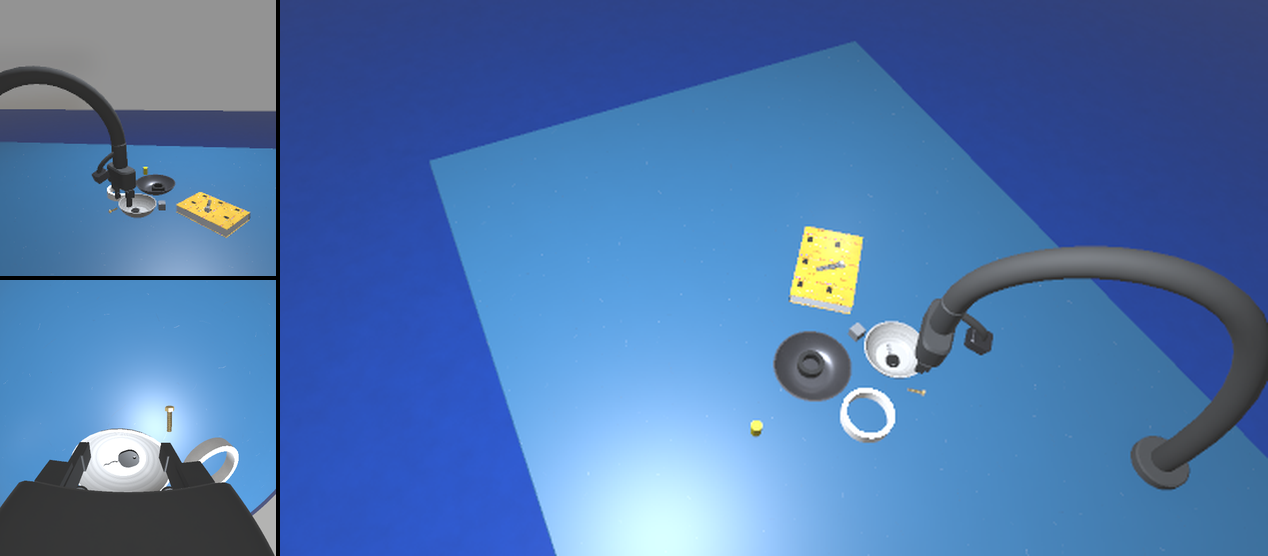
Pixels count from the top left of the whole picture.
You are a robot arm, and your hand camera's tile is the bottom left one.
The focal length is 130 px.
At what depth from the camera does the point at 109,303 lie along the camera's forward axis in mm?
105

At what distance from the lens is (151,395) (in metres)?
0.145

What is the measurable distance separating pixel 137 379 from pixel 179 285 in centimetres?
13.5

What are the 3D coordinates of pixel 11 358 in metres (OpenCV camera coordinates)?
(-0.172, -0.085, 0.112)

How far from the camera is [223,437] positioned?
17.1 cm

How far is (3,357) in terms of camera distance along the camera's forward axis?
10.8 centimetres

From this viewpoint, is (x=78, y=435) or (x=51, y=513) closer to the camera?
(x=51, y=513)

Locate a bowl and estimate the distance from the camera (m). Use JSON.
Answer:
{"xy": [119, 474], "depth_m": 0.177}

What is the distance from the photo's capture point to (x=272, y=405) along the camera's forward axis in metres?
0.159

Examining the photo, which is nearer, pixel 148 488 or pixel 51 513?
pixel 51 513

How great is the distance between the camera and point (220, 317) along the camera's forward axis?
0.113 metres

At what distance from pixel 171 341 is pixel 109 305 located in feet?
0.255

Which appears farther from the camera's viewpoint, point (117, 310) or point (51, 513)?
point (117, 310)

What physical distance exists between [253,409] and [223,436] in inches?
2.82

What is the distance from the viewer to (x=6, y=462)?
0.174m

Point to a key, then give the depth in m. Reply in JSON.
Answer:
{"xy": [124, 459], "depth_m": 0.164}

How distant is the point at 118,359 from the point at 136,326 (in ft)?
0.136

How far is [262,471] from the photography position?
22.3 centimetres

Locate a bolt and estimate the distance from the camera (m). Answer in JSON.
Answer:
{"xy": [169, 417], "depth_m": 0.148}

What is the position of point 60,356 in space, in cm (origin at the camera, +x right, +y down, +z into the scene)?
(-8.7, -7.0, 12.2)
